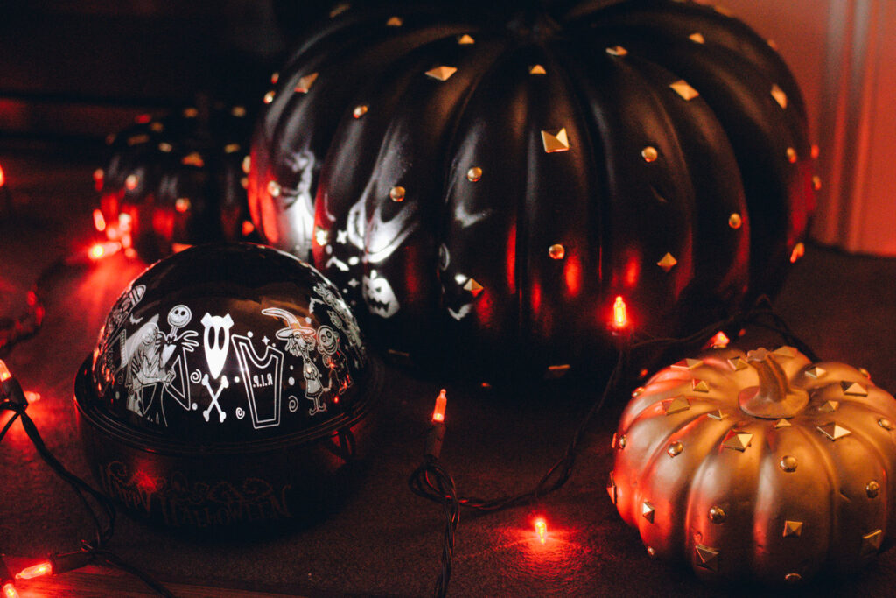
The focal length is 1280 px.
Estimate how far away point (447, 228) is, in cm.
63.5
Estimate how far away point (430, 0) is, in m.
0.738
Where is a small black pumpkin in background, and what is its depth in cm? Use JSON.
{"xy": [177, 180], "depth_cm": 83.3}
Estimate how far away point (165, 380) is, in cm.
54.8
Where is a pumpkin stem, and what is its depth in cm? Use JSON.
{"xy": [771, 390], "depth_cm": 55.1}
